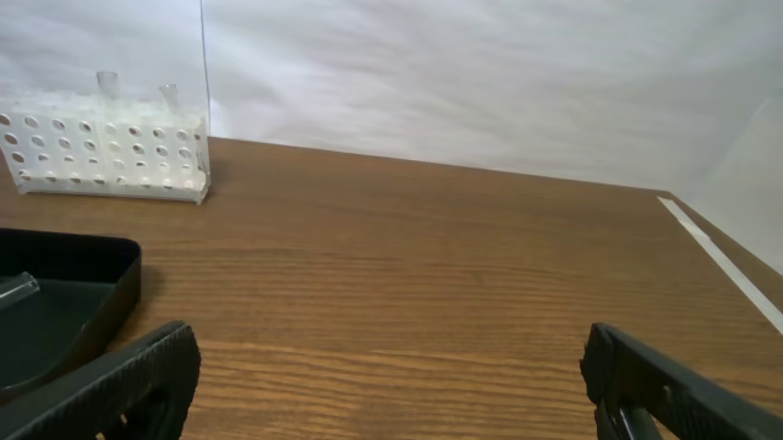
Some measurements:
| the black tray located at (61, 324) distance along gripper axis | 0.143 metres |
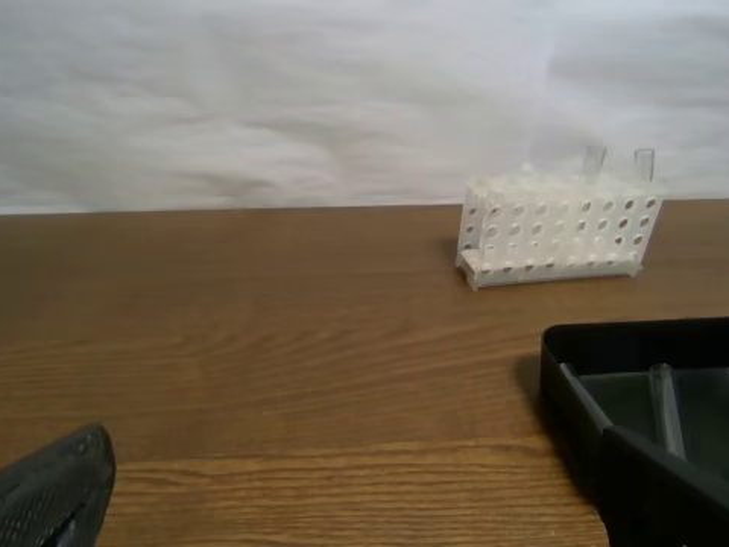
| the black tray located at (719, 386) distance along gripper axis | 0.230 metres |
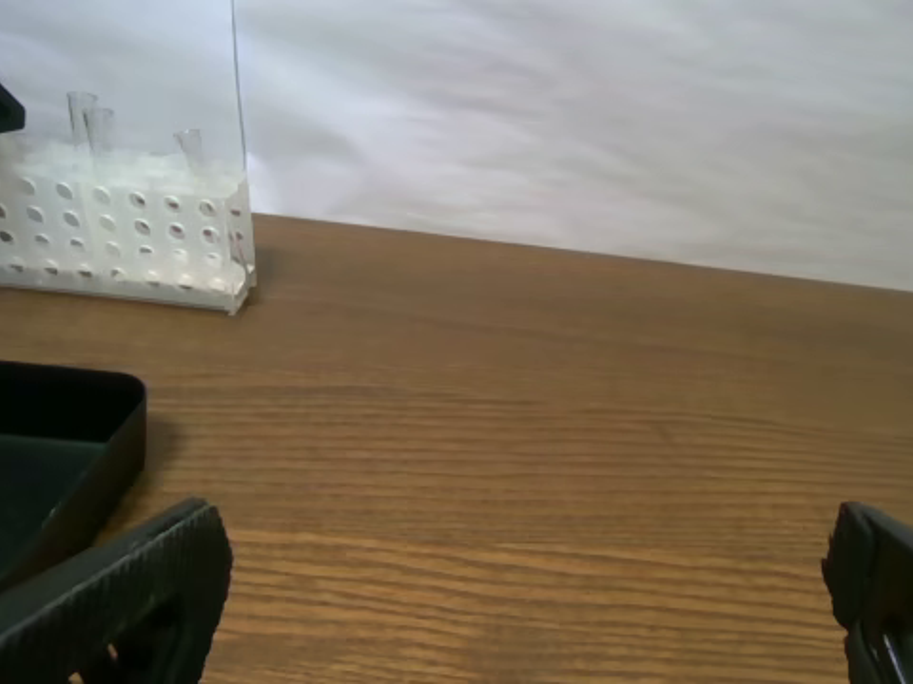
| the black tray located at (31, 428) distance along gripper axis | 0.185 metres |
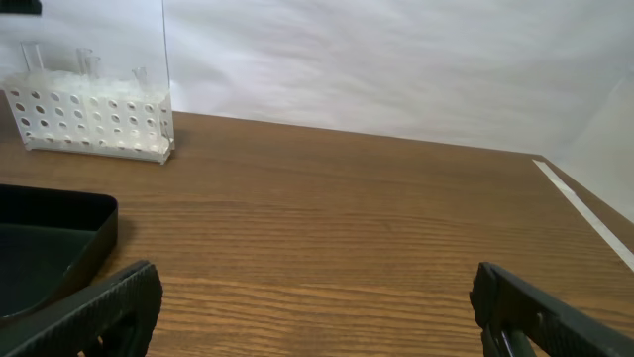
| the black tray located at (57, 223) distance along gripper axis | 0.185 metres |
